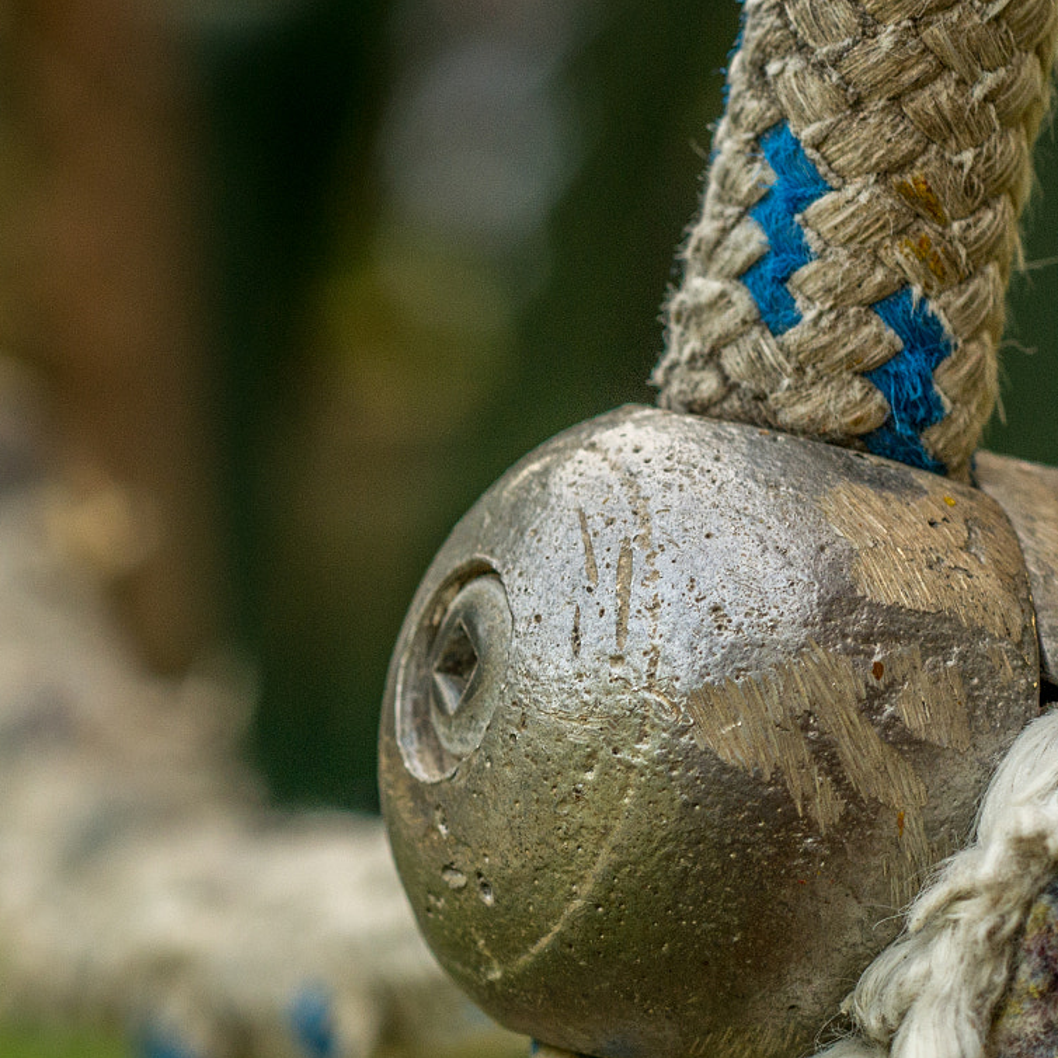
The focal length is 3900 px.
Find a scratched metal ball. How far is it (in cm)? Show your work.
Location: (699, 728)
Endpoints: (474, 998), (911, 470)
Apparent size = √((911 − 474)² + (998 − 470)²) = 685 px
Actual size ≈ 3.5 cm
Depth = focal length × actual size ÷ apparent size = 3900 × 3.5 ÷ 685 = 19.9 cm
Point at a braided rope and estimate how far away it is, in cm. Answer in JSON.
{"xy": [132, 838], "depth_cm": 32.4}
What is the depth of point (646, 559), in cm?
19.7
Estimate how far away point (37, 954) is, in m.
0.321
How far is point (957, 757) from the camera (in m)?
0.197
